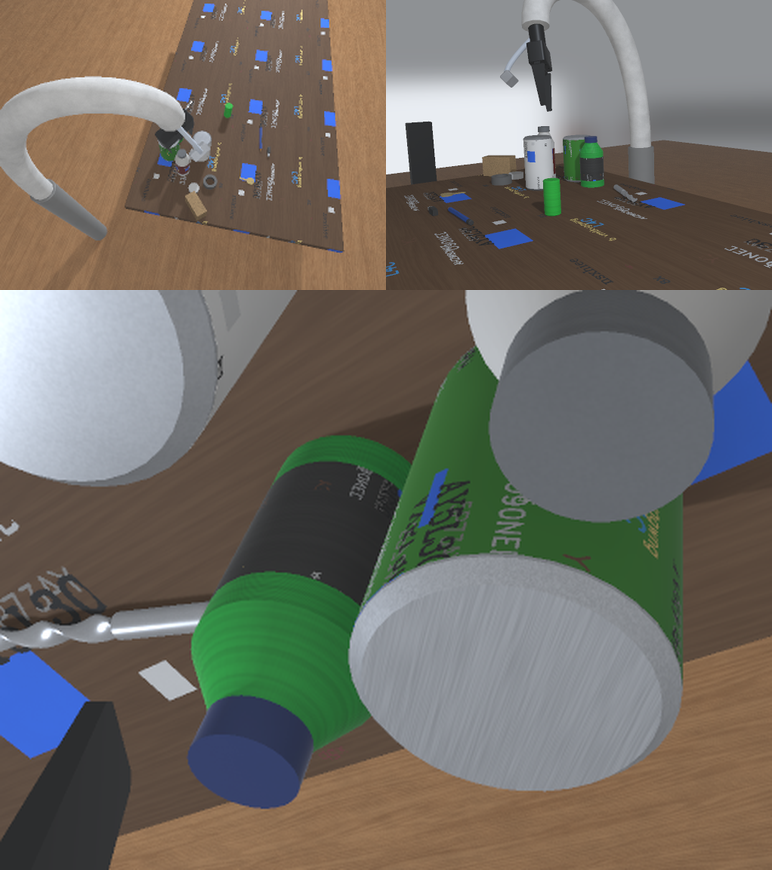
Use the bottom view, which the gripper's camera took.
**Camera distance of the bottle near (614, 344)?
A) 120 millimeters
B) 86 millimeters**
A

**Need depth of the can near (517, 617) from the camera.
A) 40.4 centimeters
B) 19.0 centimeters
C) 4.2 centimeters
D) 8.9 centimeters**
B

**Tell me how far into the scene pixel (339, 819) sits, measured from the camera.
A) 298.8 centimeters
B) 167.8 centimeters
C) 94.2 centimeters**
B

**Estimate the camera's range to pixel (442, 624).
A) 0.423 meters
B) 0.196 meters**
B

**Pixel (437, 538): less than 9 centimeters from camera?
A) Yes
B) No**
B

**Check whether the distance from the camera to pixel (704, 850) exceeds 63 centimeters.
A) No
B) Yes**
B

